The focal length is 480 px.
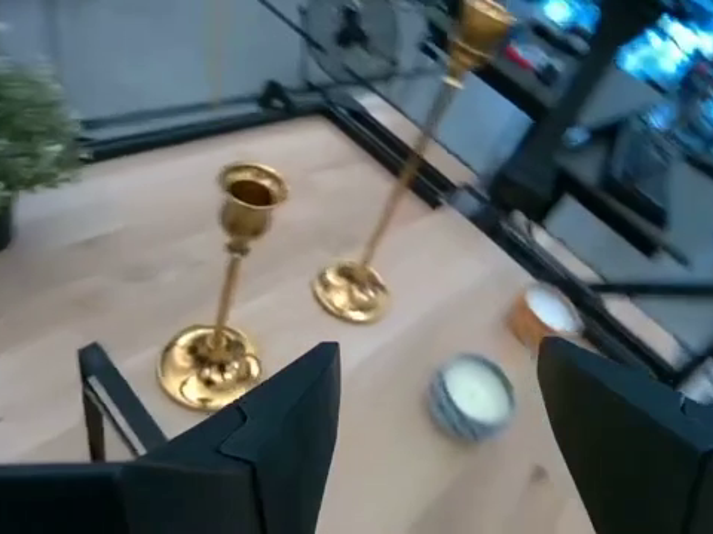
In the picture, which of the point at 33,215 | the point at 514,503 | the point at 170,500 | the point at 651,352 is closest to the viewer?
the point at 170,500

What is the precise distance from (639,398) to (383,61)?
3.027 meters

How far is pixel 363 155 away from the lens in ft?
2.756

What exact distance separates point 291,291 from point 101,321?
22.0cm

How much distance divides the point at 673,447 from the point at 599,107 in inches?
47.59

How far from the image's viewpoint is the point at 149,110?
2.184m

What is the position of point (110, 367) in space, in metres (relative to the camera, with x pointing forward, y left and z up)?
(0.280, 0.138, -0.057)

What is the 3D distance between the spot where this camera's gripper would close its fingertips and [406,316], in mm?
312

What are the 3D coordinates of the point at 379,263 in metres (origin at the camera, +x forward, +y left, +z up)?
(0.452, -0.023, 0.003)

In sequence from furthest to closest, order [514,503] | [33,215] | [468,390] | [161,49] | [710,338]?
[161,49] → [710,338] → [33,215] → [514,503] → [468,390]

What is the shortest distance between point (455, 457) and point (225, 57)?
9.248 feet

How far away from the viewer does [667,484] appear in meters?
0.061

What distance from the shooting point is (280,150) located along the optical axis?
77.2cm

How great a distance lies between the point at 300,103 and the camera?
85.4cm

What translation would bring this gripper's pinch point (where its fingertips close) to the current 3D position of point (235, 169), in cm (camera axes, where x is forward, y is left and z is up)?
(12.2, 7.4, 6.6)

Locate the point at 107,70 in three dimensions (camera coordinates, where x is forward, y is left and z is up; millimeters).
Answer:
(2273, 1130, 898)

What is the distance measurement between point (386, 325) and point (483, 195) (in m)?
0.491

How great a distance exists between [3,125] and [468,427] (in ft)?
1.400

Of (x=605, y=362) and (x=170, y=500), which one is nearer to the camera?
(x=170, y=500)

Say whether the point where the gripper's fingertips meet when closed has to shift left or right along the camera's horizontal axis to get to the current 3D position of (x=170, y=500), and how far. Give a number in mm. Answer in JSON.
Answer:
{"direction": "left", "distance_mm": 35}

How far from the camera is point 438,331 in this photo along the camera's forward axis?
0.418m

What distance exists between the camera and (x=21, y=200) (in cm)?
55.5

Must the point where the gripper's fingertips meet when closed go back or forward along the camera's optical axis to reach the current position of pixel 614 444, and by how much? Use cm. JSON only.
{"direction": "back", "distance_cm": 3.5}

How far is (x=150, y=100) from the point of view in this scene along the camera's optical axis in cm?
224.0

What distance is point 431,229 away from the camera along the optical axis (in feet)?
1.687

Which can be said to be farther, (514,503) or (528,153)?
(528,153)

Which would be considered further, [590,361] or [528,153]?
[528,153]
